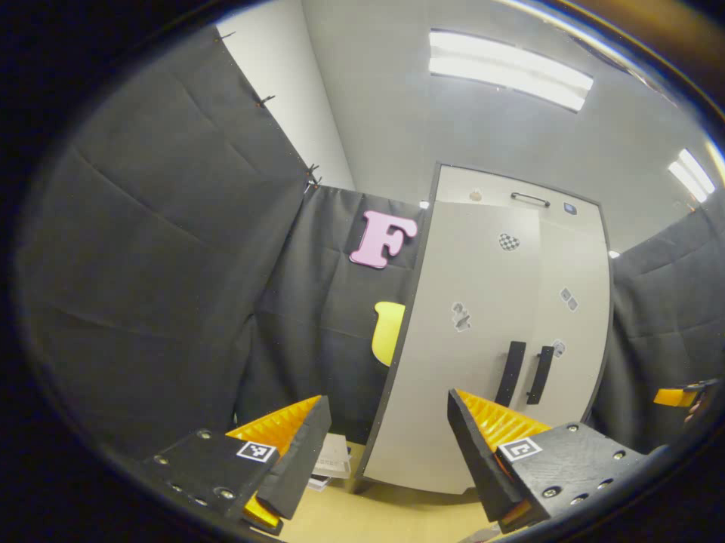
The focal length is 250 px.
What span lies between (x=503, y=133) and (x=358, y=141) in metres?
1.438

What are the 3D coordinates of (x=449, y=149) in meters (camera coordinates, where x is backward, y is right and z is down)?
(-1.953, 0.815, -1.353)

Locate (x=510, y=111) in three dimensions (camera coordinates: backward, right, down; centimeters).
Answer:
(-120.2, 110.5, -144.7)

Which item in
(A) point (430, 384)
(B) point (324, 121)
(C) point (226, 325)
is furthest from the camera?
(B) point (324, 121)

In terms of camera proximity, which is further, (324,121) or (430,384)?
(324,121)

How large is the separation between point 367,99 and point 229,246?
70.36 inches

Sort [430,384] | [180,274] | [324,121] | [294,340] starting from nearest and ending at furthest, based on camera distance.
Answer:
[430,384], [180,274], [294,340], [324,121]

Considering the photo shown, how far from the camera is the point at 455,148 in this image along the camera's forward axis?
192.0 cm

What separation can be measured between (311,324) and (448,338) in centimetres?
77.1

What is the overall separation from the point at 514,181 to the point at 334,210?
38.91 inches

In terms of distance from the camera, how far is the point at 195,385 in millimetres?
674

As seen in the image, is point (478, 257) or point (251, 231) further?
point (251, 231)

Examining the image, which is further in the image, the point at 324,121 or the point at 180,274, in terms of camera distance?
the point at 324,121

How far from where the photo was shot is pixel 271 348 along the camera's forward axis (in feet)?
3.458

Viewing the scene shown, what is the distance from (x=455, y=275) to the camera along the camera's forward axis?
0.529 m

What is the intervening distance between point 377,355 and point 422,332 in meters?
0.603

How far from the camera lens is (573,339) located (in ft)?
1.359

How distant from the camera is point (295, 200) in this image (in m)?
1.328

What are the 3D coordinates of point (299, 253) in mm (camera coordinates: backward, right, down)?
(-1249, -336, -112)

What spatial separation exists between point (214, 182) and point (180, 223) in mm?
234

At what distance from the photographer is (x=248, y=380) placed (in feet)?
3.226

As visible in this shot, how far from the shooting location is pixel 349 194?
1.398 m

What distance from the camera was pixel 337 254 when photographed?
1.257 m
